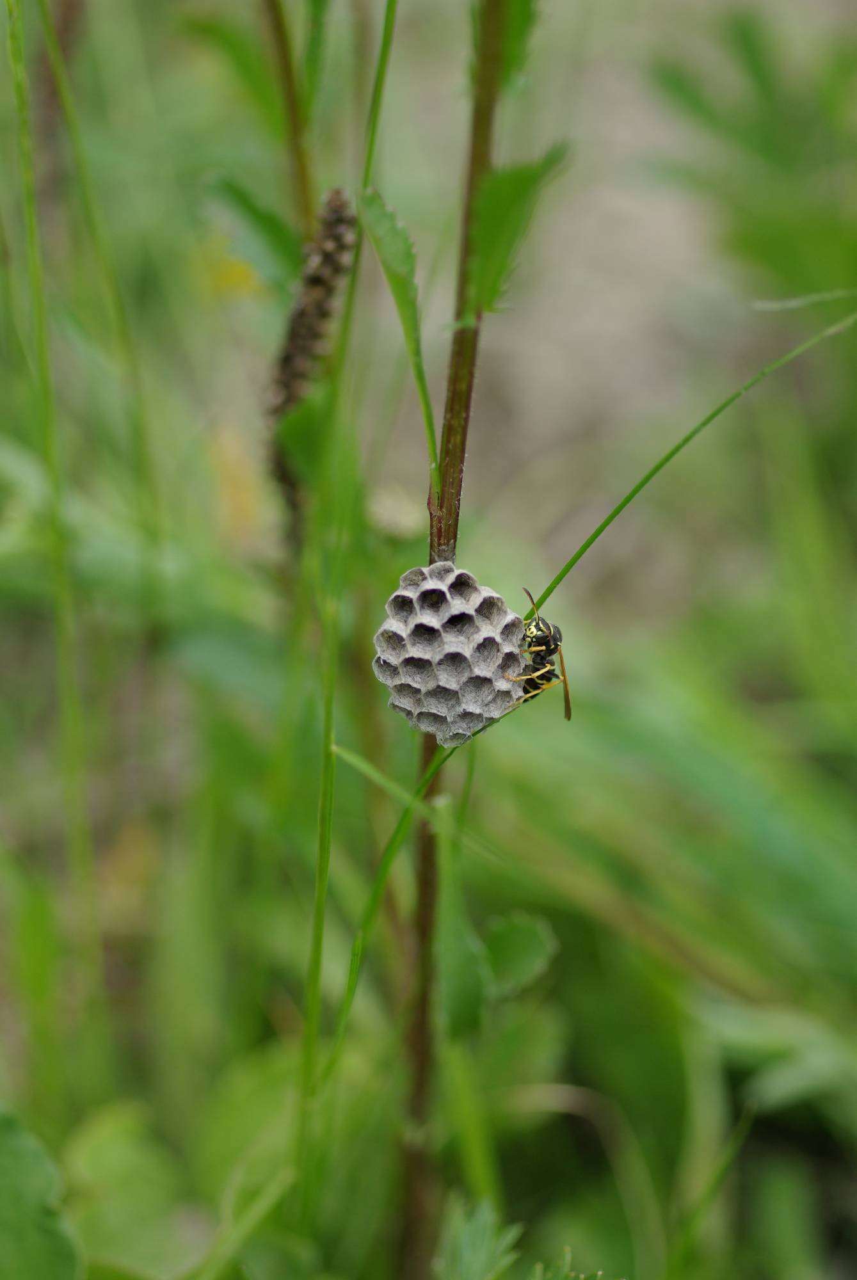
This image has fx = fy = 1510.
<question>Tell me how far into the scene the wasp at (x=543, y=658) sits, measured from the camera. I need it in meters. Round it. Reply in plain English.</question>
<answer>Approximately 0.23m.</answer>
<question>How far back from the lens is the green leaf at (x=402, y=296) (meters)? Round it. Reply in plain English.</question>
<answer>Roughly 0.22m.</answer>
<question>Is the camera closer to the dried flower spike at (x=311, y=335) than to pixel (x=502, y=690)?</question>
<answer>no</answer>
